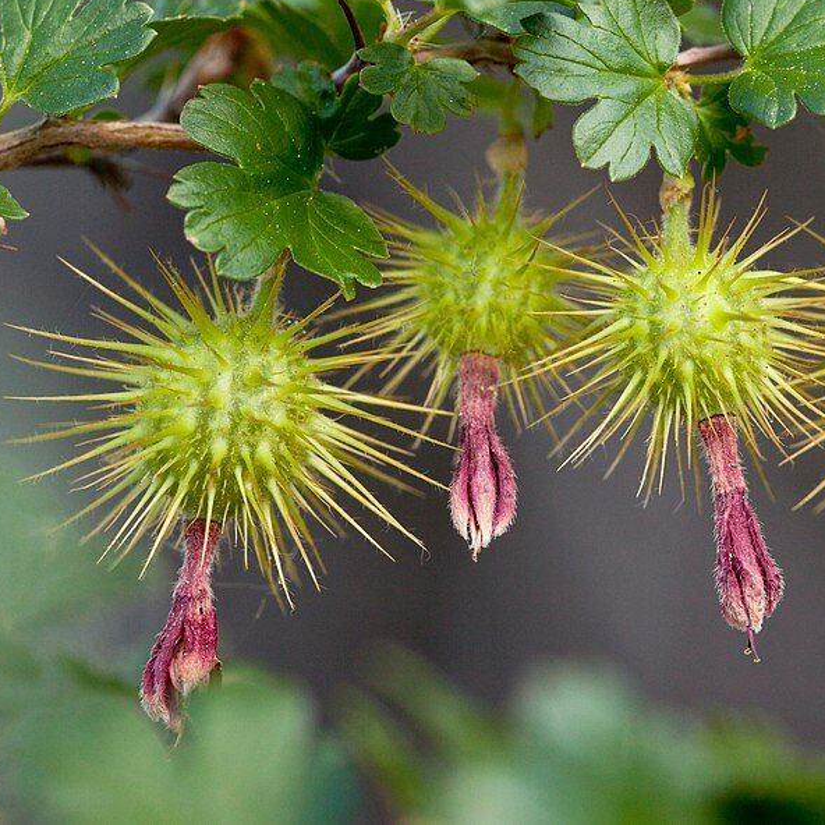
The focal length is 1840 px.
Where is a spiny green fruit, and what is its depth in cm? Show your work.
Position in the image: (698, 372)
Opposite edges: (666, 183), (753, 652)
Size in pixels = sqrt((753 - 666)^2 + (652 - 183)^2) = 477 px
True size ≈ 2.8 cm
Depth = focal length * true size / size in pixels = 1840 * 2.8 / 477 = 10.8 cm
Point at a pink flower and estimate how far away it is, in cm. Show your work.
Position in the image: (740, 535)
Opposite edges: (718, 415), (758, 658)
Size in pixels = sqrt((758 - 718)^2 + (658 - 415)^2) = 246 px
True size ≈ 1.4 cm
Depth = focal length * true size / size in pixels = 1840 * 1.4 / 246 = 10.5 cm
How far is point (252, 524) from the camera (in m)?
0.106
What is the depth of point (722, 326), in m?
0.105
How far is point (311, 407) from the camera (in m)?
0.106
